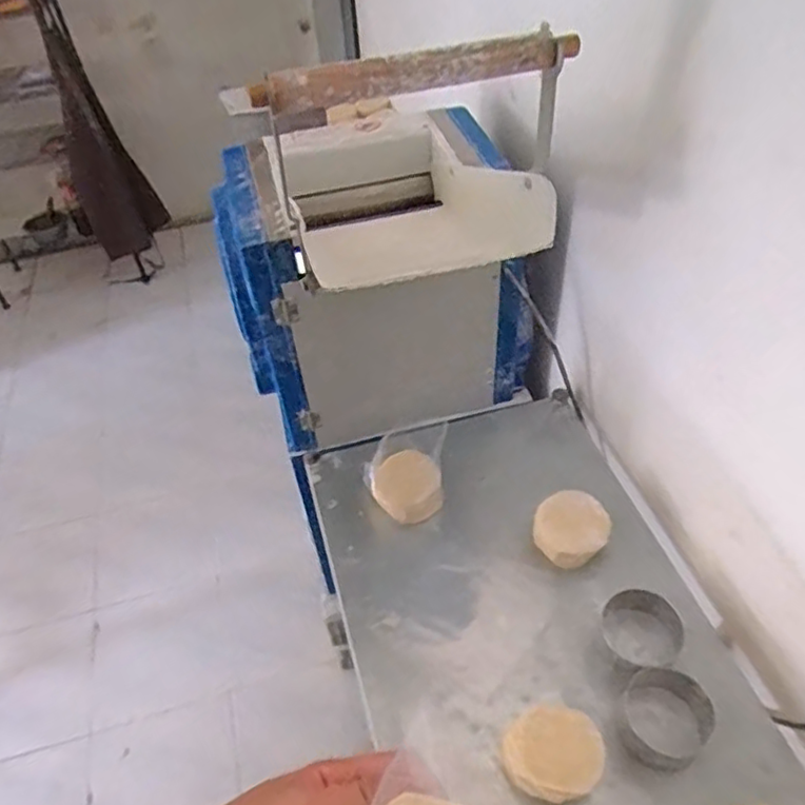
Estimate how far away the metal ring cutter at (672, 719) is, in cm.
64.5
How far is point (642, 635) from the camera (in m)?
0.678
